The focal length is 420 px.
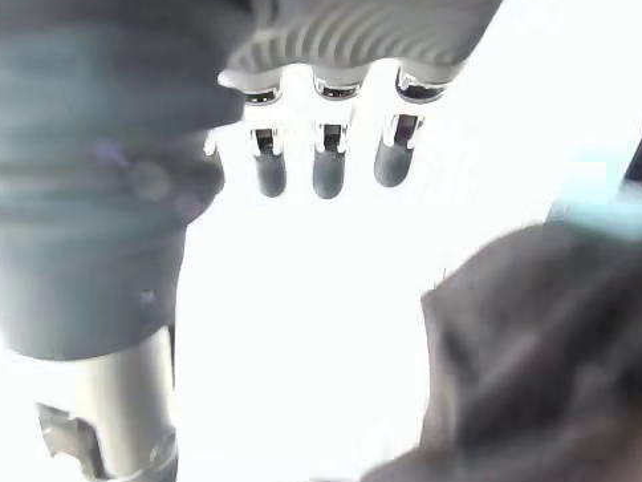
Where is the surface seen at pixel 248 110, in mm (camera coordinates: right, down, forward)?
(-22, -40, 133)

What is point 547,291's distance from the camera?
12.9 centimetres

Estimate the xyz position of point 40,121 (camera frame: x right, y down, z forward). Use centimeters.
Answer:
(-3.4, -1.4, 5.1)

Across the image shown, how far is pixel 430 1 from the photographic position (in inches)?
3.52

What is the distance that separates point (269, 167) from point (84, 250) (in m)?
0.120

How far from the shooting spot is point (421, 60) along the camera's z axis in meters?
0.107

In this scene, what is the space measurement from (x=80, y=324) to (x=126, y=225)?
0.060 ft

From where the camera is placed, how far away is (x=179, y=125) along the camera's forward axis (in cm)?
6.2

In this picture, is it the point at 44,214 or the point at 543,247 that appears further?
the point at 543,247

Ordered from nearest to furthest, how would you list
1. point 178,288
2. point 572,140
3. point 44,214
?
point 44,214
point 178,288
point 572,140

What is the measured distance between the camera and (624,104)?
0.226 m

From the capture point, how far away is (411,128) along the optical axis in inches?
6.50

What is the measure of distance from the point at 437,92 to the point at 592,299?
2.88 inches

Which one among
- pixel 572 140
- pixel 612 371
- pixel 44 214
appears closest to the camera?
pixel 44 214

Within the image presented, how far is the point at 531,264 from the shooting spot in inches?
5.39

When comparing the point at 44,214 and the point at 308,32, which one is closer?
the point at 44,214

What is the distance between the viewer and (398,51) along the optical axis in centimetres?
10.3

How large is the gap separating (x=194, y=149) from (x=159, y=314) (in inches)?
1.14

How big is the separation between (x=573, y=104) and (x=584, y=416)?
21.2cm

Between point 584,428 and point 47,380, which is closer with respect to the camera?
point 47,380

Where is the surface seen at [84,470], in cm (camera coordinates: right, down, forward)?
(-4.9, 4.7, 7.9)

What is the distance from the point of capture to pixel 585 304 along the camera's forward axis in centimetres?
12.1
